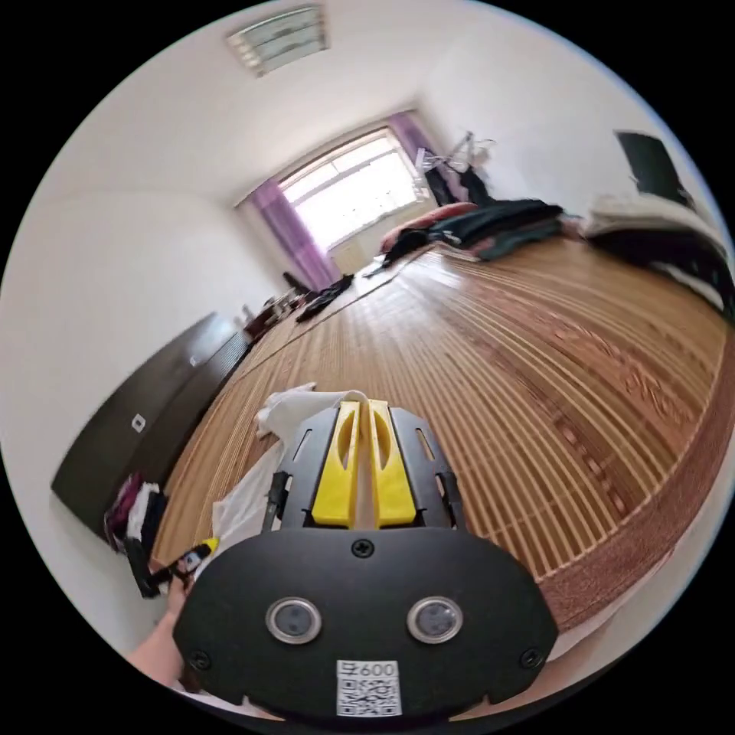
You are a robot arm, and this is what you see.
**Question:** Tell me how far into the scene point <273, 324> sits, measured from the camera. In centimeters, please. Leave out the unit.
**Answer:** 232.3

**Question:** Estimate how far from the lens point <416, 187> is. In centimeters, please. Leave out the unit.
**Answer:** 319.0

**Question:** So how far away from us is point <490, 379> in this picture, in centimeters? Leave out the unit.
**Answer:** 29.3

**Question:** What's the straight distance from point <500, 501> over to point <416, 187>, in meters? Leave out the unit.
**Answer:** 4.972

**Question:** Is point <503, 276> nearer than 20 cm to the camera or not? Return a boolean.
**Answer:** False

